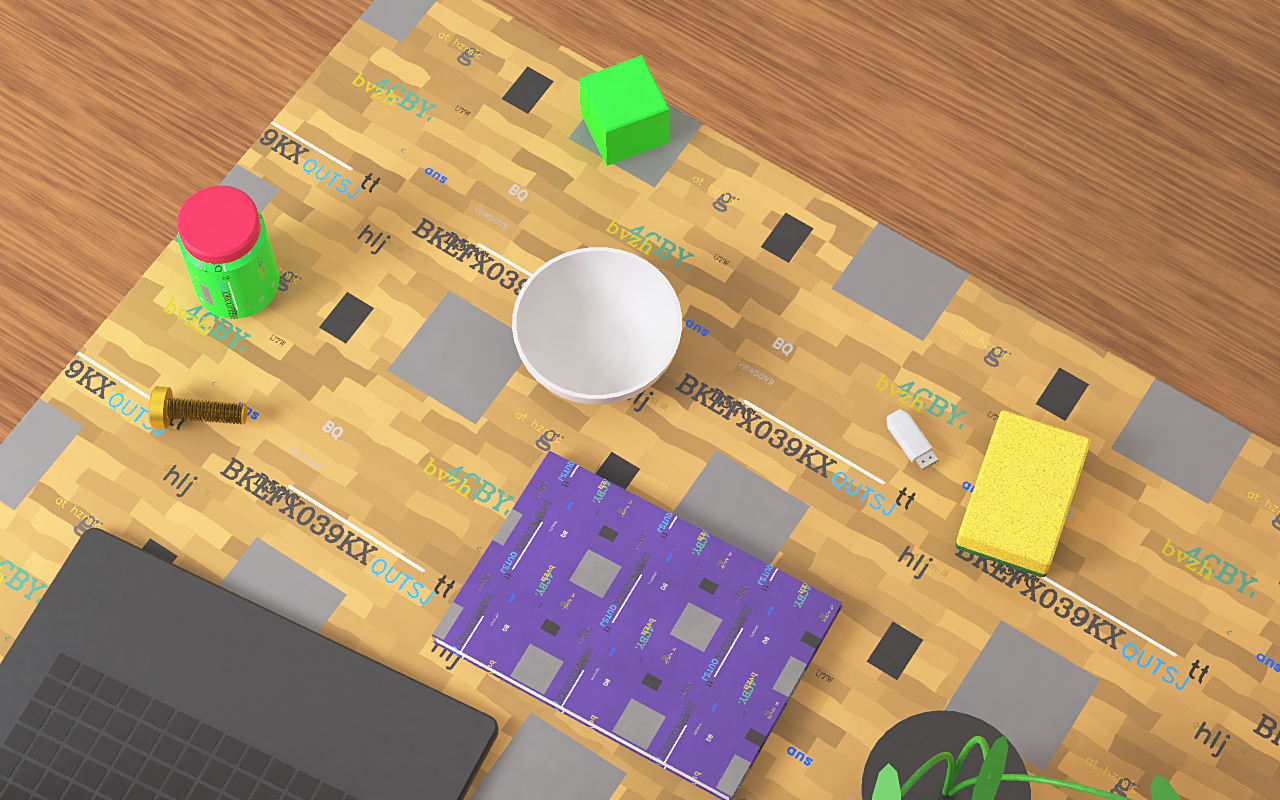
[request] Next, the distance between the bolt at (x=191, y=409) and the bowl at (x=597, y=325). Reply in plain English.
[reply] It comes to 0.30 m.
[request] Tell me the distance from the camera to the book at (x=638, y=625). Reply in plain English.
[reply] The camera is 1.76 m from the book at (x=638, y=625).
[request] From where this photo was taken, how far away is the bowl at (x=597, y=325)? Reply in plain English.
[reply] It's roughly 1.87 m from the lens.
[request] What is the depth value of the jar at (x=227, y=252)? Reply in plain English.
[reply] Close to 1.79 m.
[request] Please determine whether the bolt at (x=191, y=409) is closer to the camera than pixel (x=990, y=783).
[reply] nope
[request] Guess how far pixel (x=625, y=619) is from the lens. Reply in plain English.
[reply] Approximately 1.76 m.
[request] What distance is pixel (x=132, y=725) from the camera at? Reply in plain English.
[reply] I'd say 1.73 m.
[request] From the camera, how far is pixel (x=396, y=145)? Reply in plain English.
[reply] Its depth is about 1.94 m.
